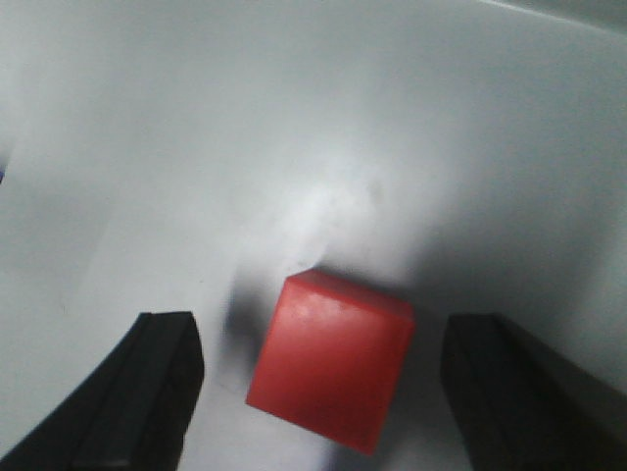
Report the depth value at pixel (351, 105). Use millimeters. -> about 157 millimeters
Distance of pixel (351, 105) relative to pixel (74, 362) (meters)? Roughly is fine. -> about 0.13 meters
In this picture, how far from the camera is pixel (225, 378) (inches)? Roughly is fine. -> about 6 inches
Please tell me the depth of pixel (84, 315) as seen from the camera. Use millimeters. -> about 166 millimeters
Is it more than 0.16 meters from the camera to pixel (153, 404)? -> nope
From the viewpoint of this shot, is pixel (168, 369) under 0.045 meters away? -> nope
